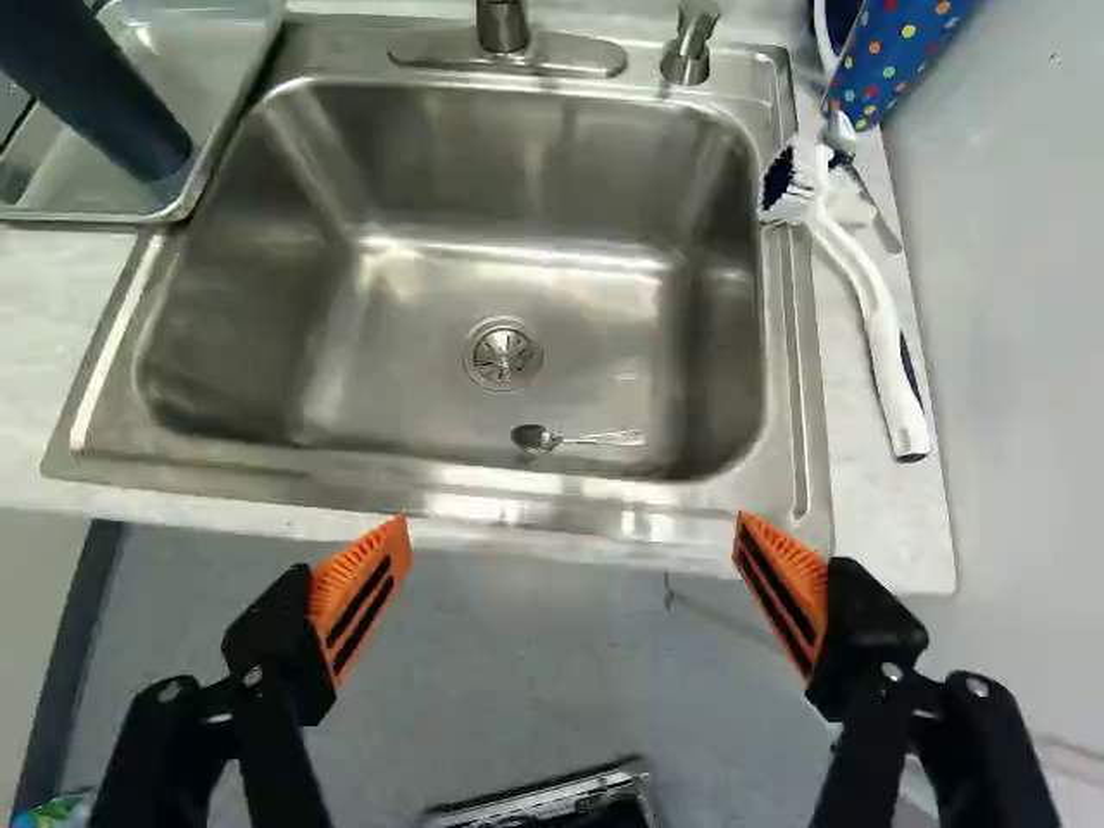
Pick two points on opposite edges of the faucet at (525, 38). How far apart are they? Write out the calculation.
Physical span ~ 20.3 cm
Edges: (424, 31), (619, 45)
Apparent span = sqrt((619 - 424)**2 + (45 - 31)**2) = 196 px
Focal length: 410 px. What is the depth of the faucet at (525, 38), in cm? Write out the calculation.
Depth = focal length * physical span / apparent span = 410 * 20.3 / 196 = 42.5 cm
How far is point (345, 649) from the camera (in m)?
0.133
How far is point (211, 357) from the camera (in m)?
0.398
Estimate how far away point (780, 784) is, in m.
0.989
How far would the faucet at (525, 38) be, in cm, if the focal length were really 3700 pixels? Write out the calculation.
Depth = focal length * physical span / apparent span = 3700 * 20.3 / 196 = 383.2 cm
